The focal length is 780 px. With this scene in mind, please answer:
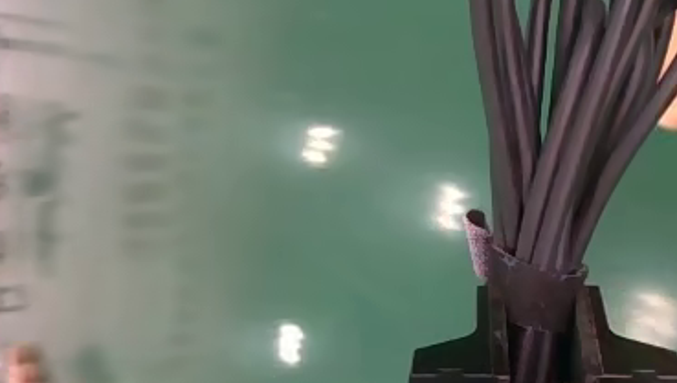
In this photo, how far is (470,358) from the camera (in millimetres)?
133

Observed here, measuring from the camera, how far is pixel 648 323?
0.388 metres

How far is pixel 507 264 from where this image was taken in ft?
0.484

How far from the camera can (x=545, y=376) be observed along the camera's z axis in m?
0.146

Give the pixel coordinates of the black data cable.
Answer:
[578, 72]

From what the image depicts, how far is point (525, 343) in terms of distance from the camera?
0.483ft

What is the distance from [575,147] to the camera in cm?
13.9
